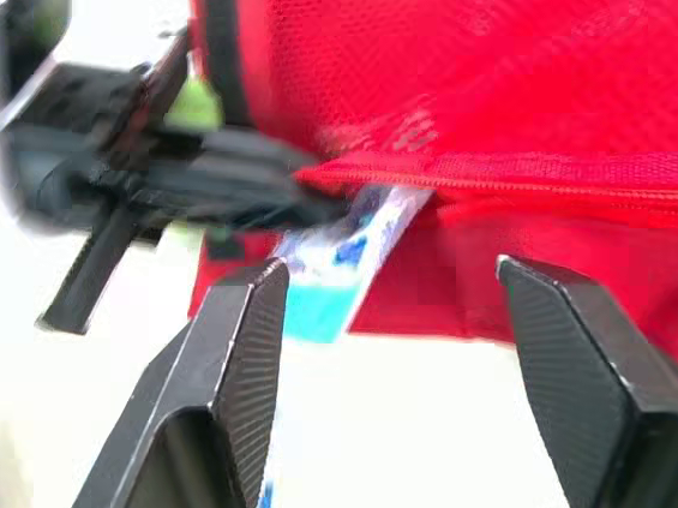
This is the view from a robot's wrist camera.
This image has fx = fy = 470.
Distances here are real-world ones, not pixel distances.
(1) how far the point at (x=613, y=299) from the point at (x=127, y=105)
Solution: 135 mm
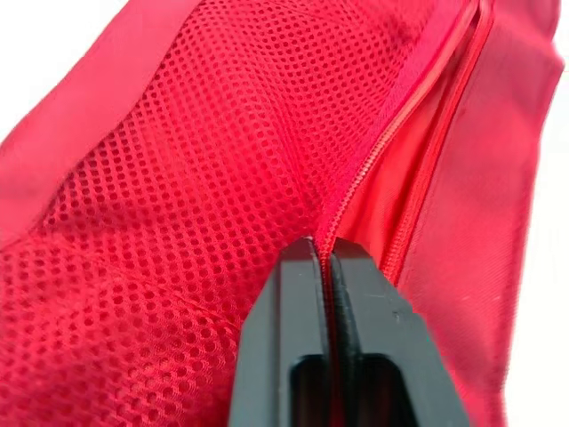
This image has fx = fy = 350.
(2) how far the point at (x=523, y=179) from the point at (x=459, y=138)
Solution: 25 mm
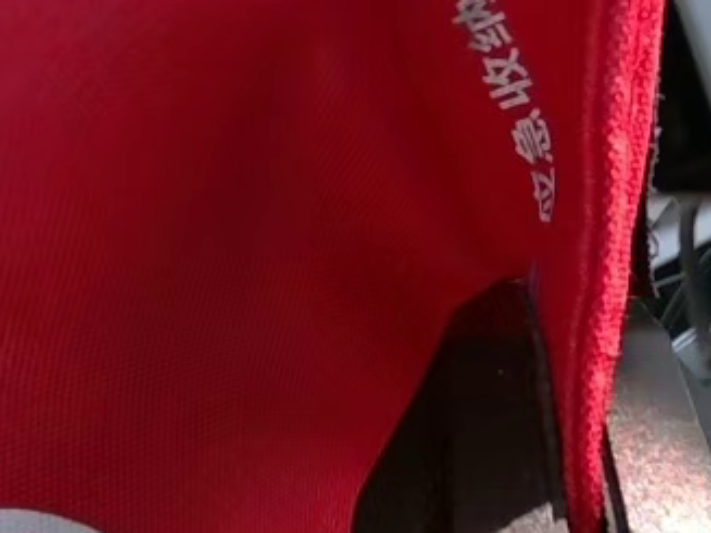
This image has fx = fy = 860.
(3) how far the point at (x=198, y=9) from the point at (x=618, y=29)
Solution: 58 mm
